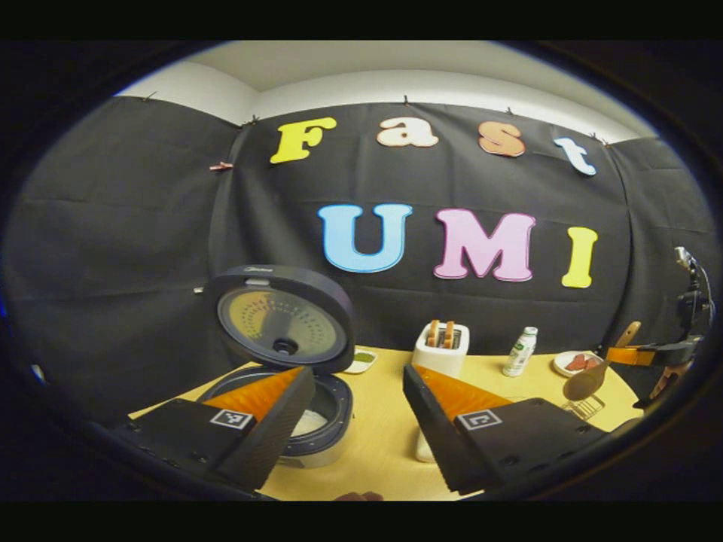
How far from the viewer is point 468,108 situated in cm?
70.8

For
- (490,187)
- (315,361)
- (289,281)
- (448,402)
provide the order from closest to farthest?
(448,402)
(289,281)
(315,361)
(490,187)

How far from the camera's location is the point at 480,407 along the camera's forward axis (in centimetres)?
8.5

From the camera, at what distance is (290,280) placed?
280 mm

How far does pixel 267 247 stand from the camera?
101.5cm

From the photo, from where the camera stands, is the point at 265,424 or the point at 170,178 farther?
the point at 170,178

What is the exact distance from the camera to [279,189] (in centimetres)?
98.9

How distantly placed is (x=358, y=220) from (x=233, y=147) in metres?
0.941

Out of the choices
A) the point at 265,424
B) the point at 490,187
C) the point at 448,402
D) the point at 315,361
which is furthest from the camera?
the point at 490,187

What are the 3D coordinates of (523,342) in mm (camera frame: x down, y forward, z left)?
(245, 584, -499)

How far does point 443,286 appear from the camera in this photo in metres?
0.852

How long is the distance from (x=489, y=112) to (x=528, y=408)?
1.133 m

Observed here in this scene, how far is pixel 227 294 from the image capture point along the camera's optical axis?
30.6 cm

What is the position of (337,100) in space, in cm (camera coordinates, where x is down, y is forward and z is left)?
(-101.6, 95.1, 12.2)

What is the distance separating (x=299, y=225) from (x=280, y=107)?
36.24 inches

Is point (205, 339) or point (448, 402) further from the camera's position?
point (205, 339)

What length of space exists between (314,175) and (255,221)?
1.191 feet

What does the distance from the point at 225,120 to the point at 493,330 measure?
5.993 ft

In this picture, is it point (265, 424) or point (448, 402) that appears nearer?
point (265, 424)

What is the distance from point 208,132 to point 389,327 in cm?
144.5

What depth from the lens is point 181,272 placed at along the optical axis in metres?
0.905

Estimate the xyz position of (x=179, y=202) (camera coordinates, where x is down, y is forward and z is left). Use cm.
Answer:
(-36.8, 84.4, 85.1)

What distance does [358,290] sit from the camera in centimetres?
93.8
